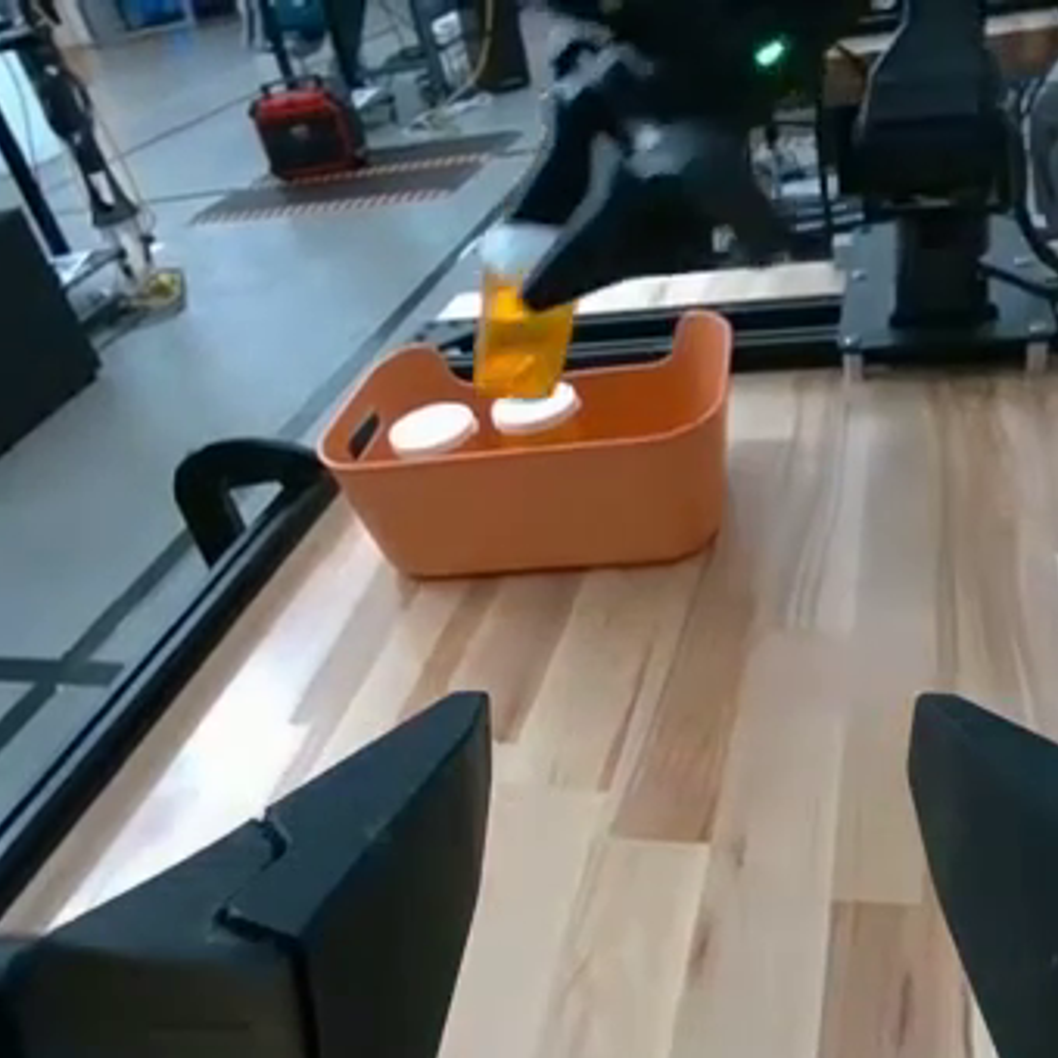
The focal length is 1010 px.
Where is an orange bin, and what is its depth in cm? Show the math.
Location: (599, 499)
Endpoints: (337, 478), (726, 430)
Span in the image = √((726 - 337)² + (478 - 430)²) = 392 px
True span ≈ 18.5 cm
Distance from the camera = focal length × true span / span in the image = 1010 × 18.5 / 392 = 47.7 cm
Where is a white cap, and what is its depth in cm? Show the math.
Location: (440, 424)
Endpoints: (389, 441), (474, 420)
Span in the image = √((474 - 389)² + (441 - 420)²) = 88 px
True span ≈ 4.5 cm
Distance from the camera = focal length × true span / span in the image = 1010 × 4.5 / 88 = 51.6 cm
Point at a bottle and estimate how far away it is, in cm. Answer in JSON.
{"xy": [521, 337], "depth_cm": 41.2}
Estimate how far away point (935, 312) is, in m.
0.609
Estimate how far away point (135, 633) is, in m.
2.054
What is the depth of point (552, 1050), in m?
0.307
